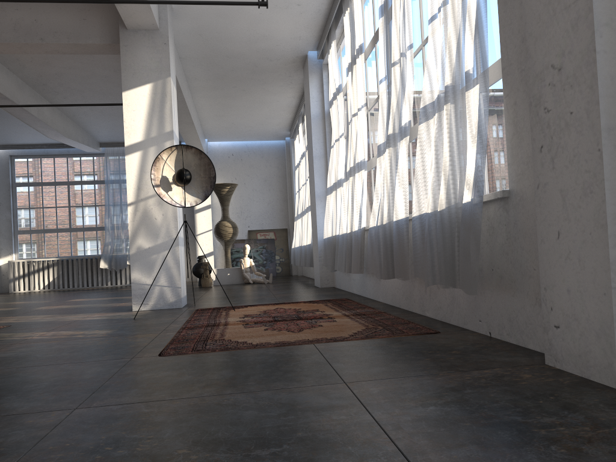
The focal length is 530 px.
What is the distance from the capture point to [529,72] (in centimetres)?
246

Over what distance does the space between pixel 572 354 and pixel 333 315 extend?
275cm

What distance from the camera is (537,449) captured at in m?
1.45

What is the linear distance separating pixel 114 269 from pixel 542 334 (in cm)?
1330

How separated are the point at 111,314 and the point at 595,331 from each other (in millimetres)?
5504

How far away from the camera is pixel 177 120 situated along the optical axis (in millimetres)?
7109

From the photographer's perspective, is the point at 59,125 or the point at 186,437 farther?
the point at 59,125

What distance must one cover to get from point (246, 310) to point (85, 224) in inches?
431

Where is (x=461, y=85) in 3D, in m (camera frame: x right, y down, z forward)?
(0.82, -0.99, 3.35)

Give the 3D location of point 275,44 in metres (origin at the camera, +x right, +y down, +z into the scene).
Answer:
(-0.89, -3.18, 8.54)

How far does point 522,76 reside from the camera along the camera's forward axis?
9.07 ft

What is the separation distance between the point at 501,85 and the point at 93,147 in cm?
1312

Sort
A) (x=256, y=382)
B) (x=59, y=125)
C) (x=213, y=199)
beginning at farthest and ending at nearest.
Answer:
1. (x=213, y=199)
2. (x=59, y=125)
3. (x=256, y=382)

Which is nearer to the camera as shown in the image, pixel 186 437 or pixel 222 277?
pixel 186 437

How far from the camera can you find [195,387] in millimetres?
2390

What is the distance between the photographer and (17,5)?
6535 millimetres

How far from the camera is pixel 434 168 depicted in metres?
3.60

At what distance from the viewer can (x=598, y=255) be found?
6.73 feet

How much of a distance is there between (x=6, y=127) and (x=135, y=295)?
8.69 meters

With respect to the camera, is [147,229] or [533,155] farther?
[147,229]

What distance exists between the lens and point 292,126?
542 inches

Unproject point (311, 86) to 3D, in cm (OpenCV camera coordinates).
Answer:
(-33, -264, 905)

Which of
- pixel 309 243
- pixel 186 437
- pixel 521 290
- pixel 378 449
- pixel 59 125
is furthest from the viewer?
pixel 59 125
